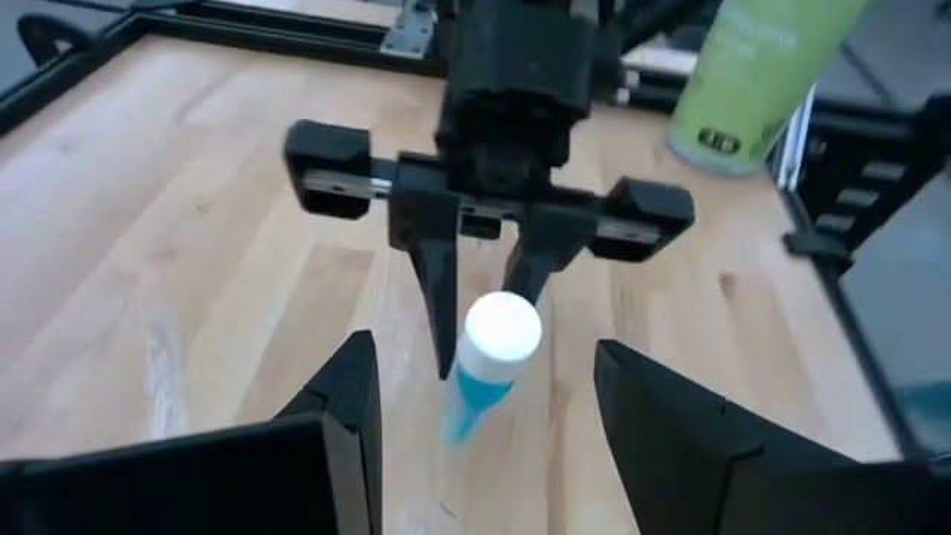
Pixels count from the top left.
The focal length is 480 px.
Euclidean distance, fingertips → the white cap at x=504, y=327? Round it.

Approx. 4 centimeters

